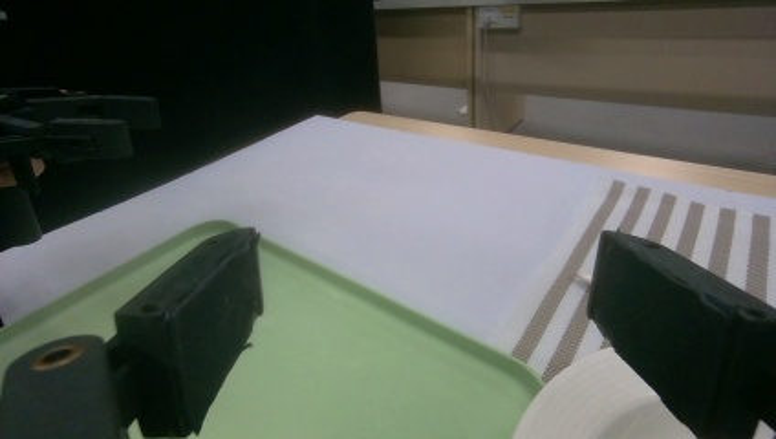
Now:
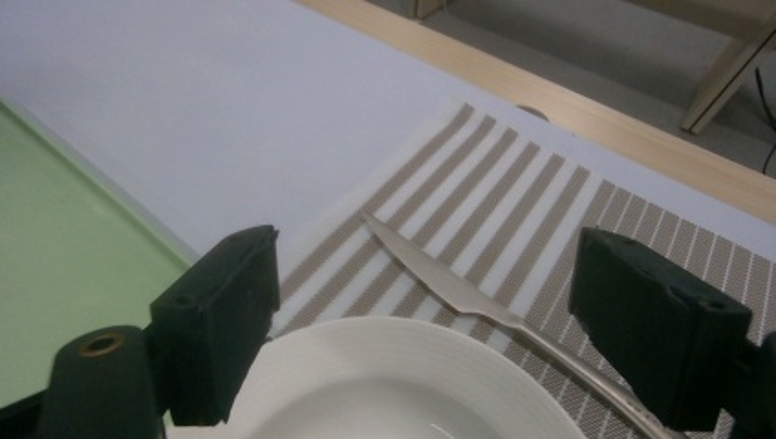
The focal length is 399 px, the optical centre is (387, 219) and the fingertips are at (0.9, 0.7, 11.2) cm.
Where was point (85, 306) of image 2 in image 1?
[352, 368]
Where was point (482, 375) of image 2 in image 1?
out of view
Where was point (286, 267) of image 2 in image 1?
[520, 324]
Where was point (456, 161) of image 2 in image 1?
[631, 224]
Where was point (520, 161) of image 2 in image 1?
[692, 217]
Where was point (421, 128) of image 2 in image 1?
[584, 204]
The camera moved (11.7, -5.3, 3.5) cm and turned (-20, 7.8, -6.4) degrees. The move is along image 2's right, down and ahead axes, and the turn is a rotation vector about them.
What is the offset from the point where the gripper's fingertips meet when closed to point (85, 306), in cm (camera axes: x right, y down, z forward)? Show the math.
Match in image 1: (352, 368)
Lens distortion: small
Corrected for the turn = (352, 368) rotated by (20, -7.8, 6.4) degrees = (292, 216)
Shift in x = 292 − 85 = 207 px
Pixels from centre = 292 − 387 = -95 px
Depth = (focal length × move right − pixels from centre × move ahead) / shift = (399 × 11.7 − (-95) × 3.5) / 207 = (4668.3 − (-332.5)) / 207 = 5000.8 / 207 = 24.2 cm
Right of the camera ≈ -18.5 cm
Down from the camera ≈ 5.4 cm
From the fingertips = (right, down, depth) − fingertips = (-18.5, 5.4, 24.2) − (0.9, 0.7, 11.2) = (-19.4, 4.7, 13.0) cm
Between the fingers? no
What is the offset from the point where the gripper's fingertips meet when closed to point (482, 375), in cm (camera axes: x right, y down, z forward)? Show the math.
Match in image 1: out of view, so can't triangulate
Depth by eye ≈ 19.3 cm
Right of the camera = (x − centre x) × depth / focal length = (482 − 387) × 19.3 / 399 = 4.6 cm
Down from the camera = (y − centre y) × depth / focal length = (375 − 219) × 19.3 / 399 = 7.5 cm
From the fingertips = (right, down, depth) − fingertips = (4.6, 7.5, 19.3) − (0.9, 0.7, 11.2) = (3.7, 6.8, 8.1) cm
Between the fingers? no
